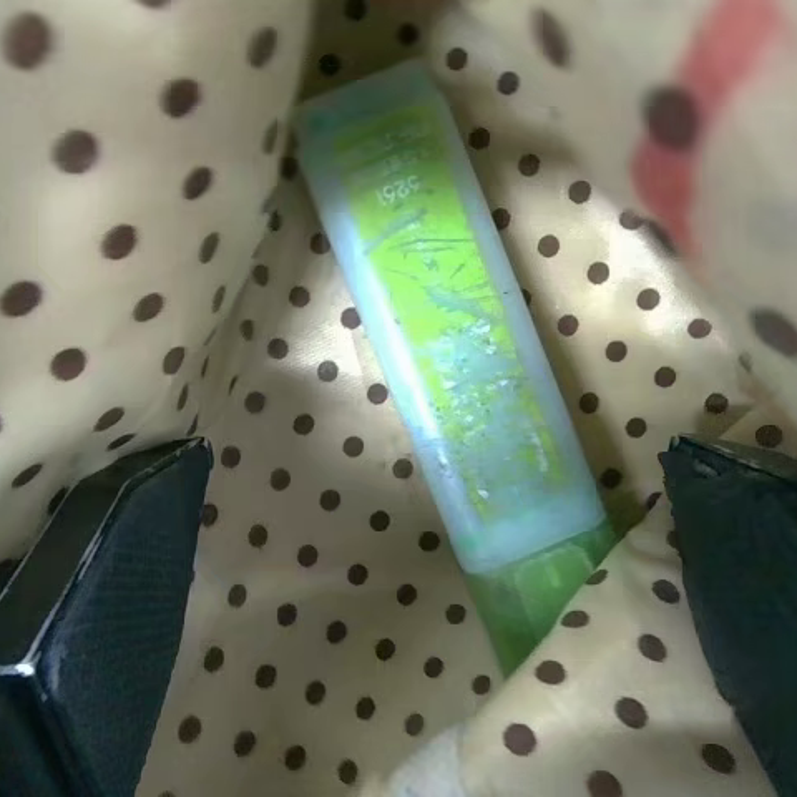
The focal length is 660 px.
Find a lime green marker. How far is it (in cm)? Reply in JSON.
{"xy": [425, 266], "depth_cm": 10.5}
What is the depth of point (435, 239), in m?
0.10
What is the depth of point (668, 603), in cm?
9.3
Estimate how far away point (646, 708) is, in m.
0.09
